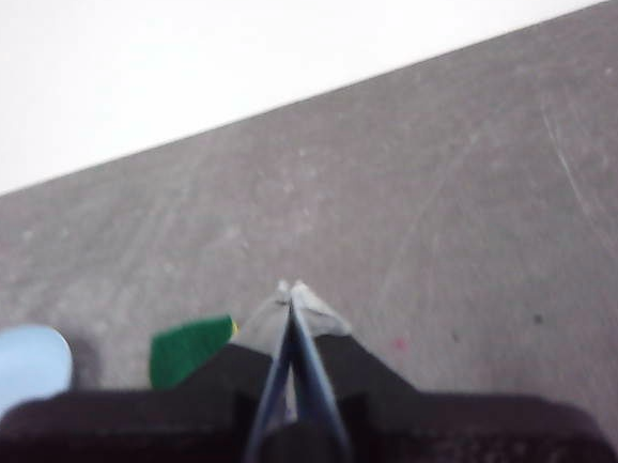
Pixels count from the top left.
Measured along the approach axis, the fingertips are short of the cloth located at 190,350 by 17.0cm.
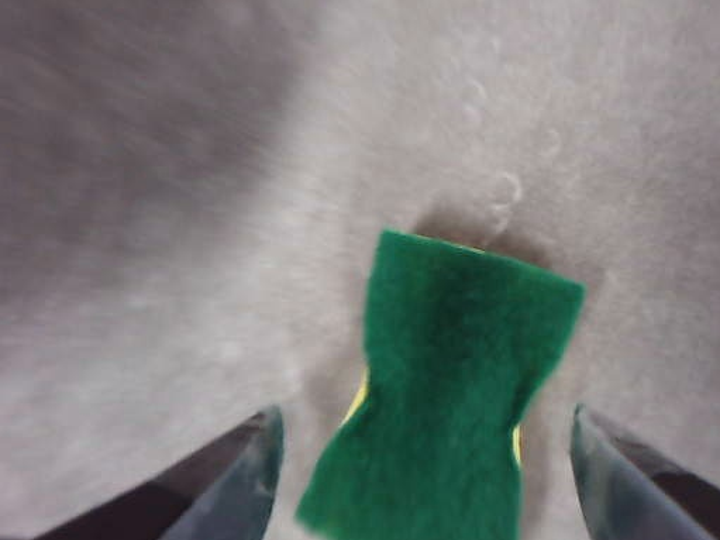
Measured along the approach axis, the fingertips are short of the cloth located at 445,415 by 5.8cm.
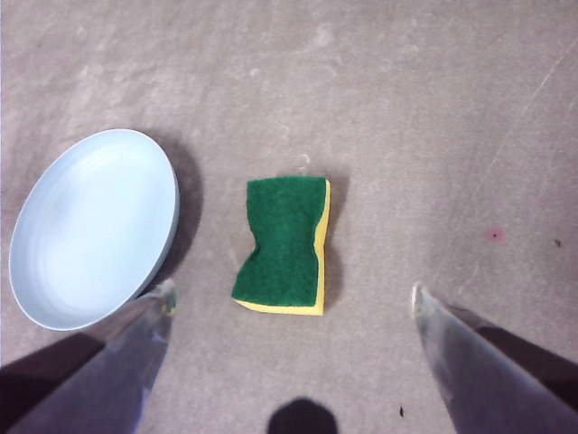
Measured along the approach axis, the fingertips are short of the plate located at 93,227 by 26.7cm.
